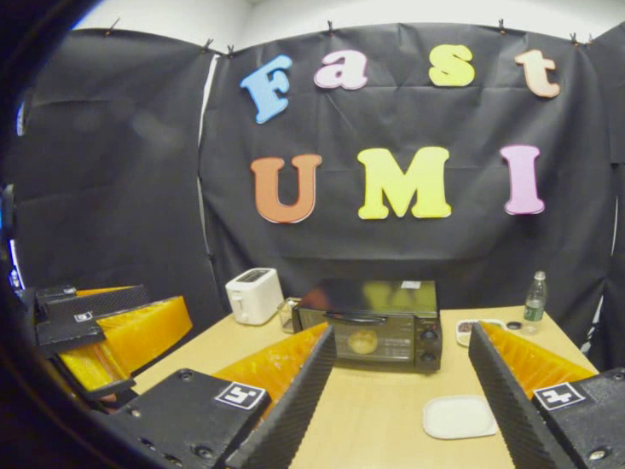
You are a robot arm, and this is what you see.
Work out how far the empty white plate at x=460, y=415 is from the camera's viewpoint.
0.366m.
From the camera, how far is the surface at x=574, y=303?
0.696m.
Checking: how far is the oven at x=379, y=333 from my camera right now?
0.572m.
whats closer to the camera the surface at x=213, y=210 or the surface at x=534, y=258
The surface at x=534, y=258.
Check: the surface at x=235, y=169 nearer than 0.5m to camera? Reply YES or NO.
NO.
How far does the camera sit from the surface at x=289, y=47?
1.027m.
